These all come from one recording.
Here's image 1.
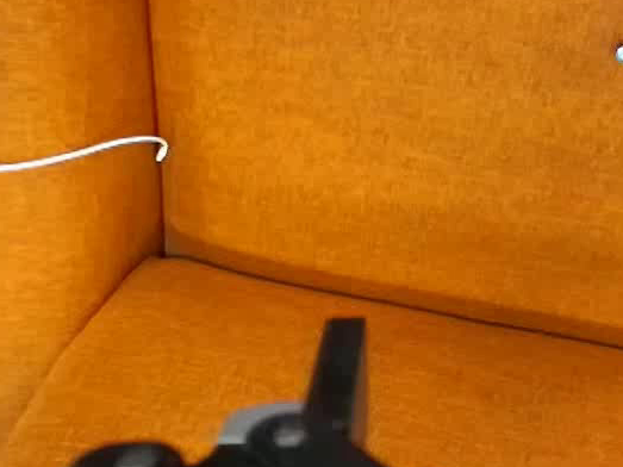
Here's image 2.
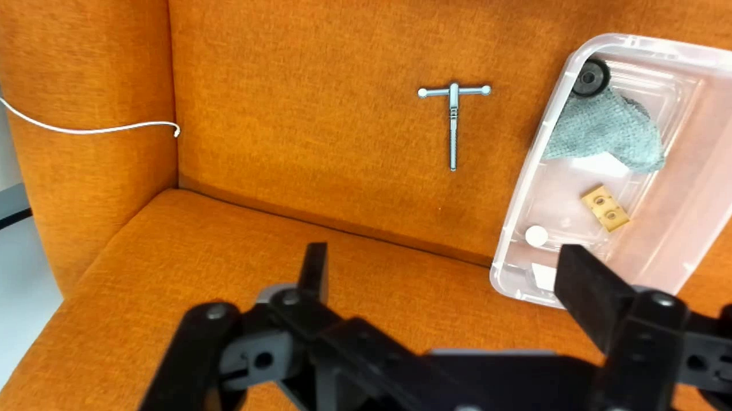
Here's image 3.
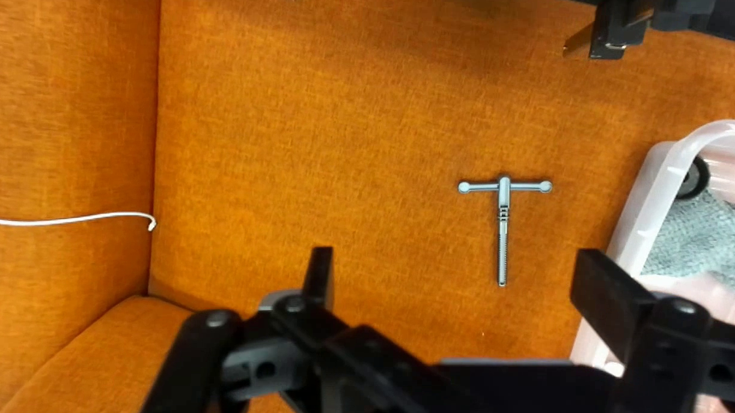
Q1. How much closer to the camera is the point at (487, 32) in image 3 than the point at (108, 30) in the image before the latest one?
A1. 11 cm.

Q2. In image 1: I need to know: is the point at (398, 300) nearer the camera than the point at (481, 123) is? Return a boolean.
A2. False

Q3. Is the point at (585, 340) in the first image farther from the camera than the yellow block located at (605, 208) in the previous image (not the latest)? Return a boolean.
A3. True

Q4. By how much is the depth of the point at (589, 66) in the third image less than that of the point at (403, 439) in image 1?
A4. 24 cm.

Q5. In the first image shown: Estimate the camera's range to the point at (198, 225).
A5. 99 cm.

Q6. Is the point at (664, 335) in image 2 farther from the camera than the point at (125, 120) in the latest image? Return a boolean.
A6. False

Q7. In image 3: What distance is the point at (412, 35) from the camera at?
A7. 54 cm.

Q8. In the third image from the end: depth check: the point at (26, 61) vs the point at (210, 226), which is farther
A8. The point at (210, 226).

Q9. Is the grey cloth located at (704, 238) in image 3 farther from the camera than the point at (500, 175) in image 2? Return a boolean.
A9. False

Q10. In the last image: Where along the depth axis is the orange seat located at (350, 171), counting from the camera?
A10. 60 cm.

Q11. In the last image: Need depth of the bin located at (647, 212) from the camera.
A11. 42 cm.

